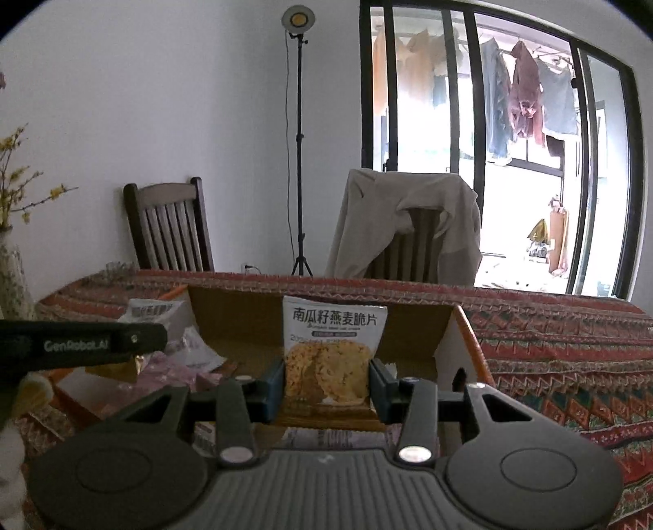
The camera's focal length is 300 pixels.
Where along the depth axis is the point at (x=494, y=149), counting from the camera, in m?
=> 1.906 metres
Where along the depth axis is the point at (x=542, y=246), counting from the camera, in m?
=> 3.038 metres
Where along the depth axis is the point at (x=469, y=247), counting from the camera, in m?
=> 0.971 metres
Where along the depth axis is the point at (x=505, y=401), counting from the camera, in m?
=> 0.073 metres
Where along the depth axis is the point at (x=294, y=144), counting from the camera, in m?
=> 1.673 metres
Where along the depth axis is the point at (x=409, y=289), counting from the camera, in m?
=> 0.535 metres
